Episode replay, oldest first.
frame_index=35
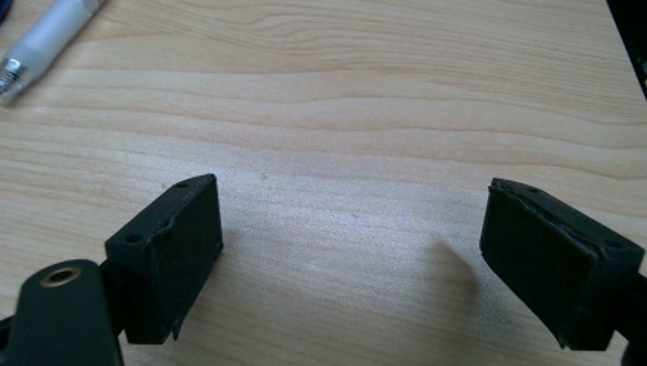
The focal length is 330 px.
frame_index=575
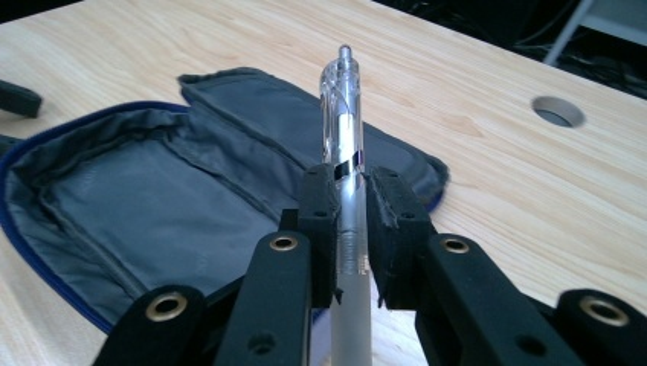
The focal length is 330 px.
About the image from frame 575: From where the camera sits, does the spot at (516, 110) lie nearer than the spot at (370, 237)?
No
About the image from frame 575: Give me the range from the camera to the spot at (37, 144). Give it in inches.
That's 8.1 inches.
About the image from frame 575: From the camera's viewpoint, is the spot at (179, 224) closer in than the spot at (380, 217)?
No
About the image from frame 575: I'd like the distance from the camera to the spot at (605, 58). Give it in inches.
The camera is 65.4 inches from the spot at (605, 58).
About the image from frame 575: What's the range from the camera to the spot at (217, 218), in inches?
Roughly 8.6 inches.
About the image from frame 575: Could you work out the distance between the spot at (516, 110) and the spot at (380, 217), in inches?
About 12.1 inches, straight-line.
